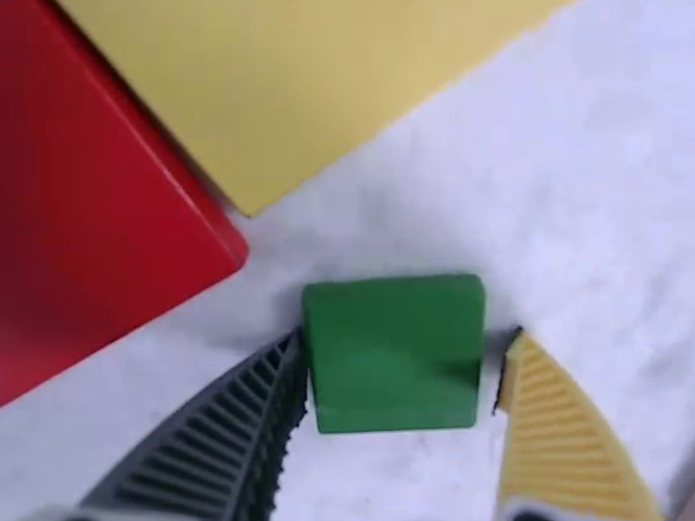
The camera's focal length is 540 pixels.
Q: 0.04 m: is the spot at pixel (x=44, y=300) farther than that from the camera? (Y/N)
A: Y
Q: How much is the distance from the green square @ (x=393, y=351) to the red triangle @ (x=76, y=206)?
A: 0.065 m
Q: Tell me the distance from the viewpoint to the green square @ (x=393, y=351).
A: 0.110 m
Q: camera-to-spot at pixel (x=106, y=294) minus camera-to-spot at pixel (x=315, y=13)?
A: 0.023 m
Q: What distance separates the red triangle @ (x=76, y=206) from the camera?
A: 0.093 m
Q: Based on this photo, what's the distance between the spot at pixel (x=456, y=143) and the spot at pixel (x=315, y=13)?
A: 0.034 m
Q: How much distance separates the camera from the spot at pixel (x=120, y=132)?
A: 0.086 m
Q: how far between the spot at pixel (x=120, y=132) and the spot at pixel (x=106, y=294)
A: 0.032 m
